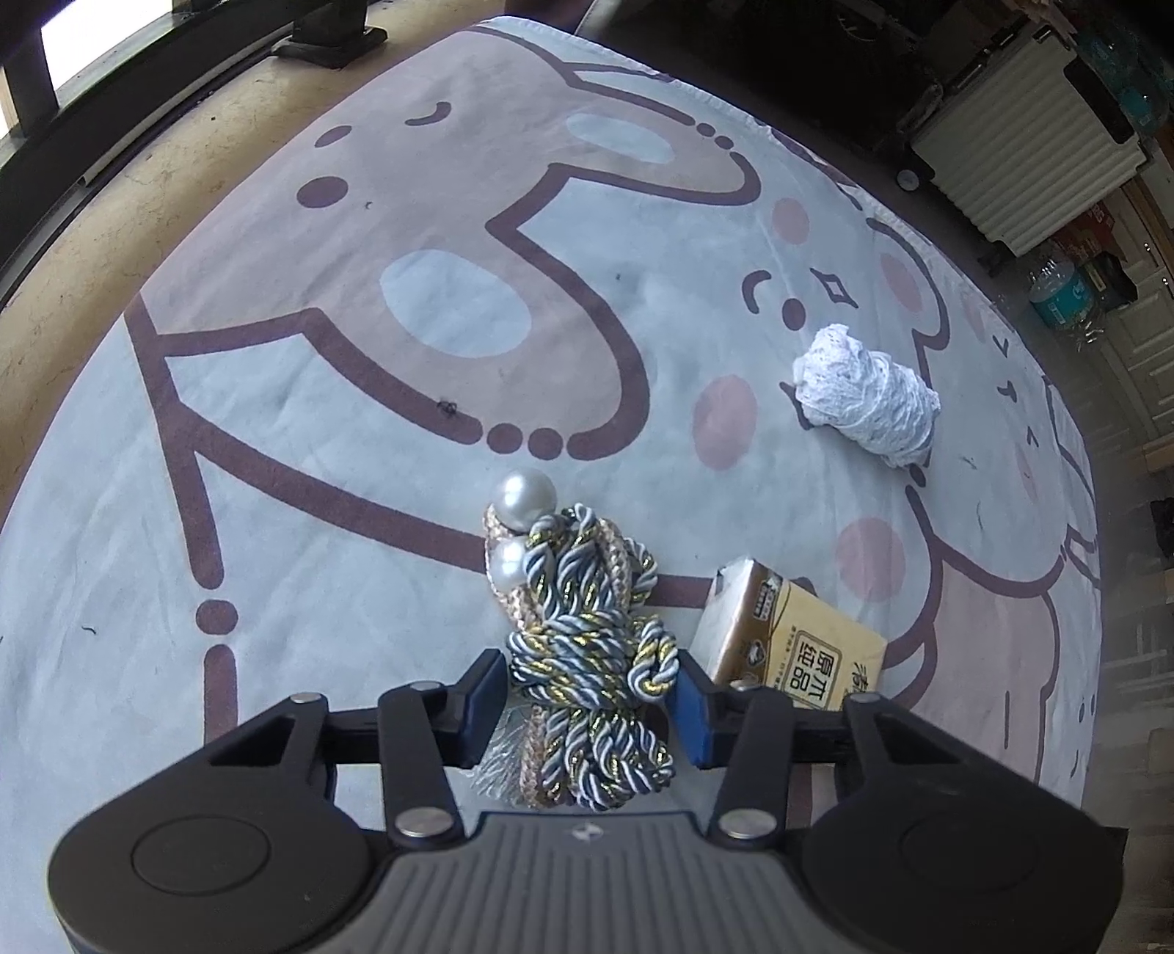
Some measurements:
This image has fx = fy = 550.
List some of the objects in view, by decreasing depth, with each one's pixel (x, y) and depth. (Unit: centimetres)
- white cloth roll: [877, 402], 20.9 cm
- tissue packet: [756, 627], 16.9 cm

